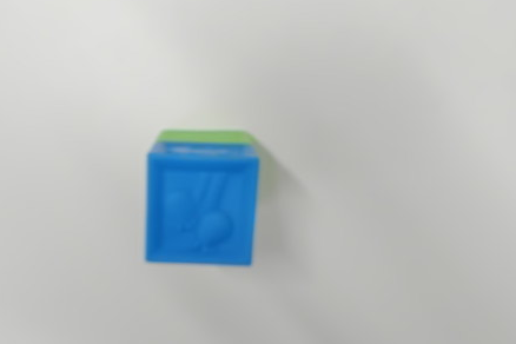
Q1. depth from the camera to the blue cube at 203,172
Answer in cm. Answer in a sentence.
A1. The blue cube at 203,172 has a depth from the camera of 28 centimetres.

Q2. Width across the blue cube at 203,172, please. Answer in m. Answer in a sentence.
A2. The blue cube at 203,172 is approximately 0.05 metres in width.

